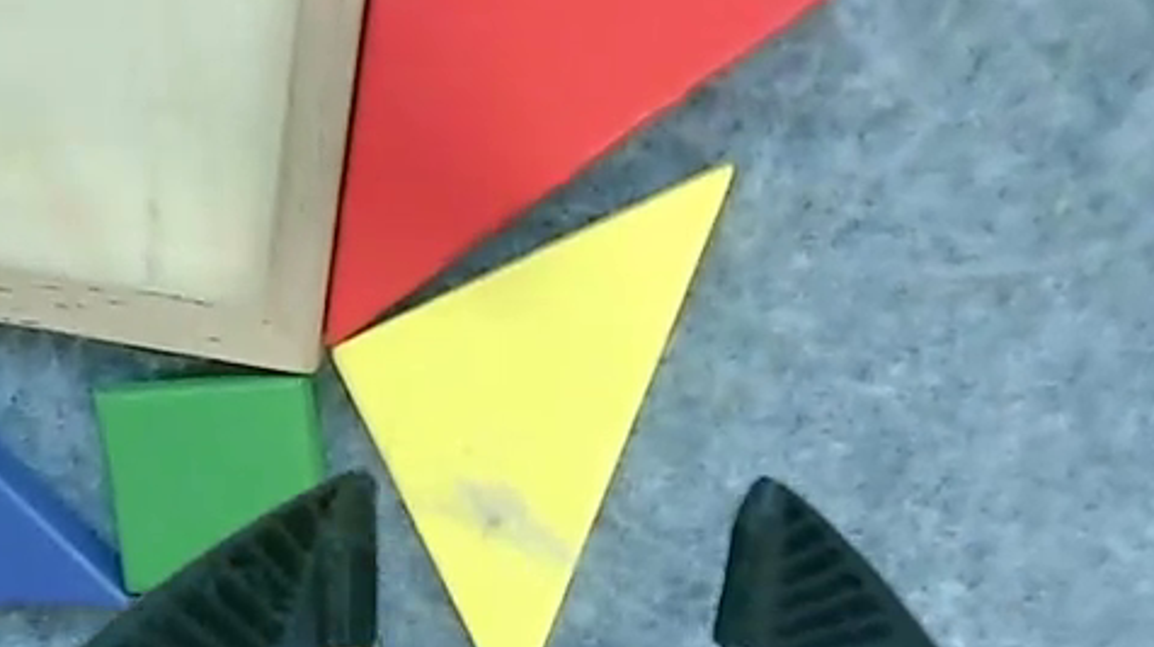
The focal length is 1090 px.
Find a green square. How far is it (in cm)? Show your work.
Pixel: (207, 451)
Endpoints: (112, 492), (322, 457)
Span in the image = sqrt((322 - 112)^2 + (492 - 457)^2) = 213 px
Physical span: about 3.6 cm
Distance from the camera = focal length * physical span / span in the image = 1090 * 3.6 / 213 = 18.4 cm
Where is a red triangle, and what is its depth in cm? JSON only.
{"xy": [524, 44], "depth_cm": 16.3}
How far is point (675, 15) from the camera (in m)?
0.160
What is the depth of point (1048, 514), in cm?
17.6
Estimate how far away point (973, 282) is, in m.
0.170
